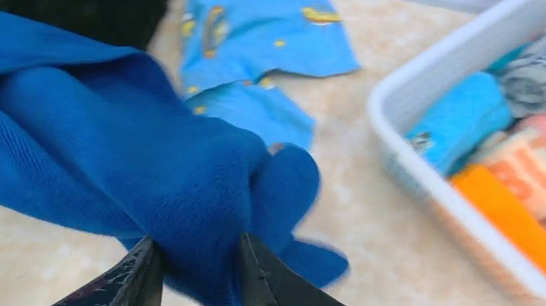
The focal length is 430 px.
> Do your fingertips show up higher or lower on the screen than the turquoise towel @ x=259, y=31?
Lower
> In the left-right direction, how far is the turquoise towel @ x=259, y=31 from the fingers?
6.0 centimetres right
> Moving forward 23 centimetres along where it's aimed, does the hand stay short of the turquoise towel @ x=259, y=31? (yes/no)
Yes
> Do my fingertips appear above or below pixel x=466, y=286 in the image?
Above
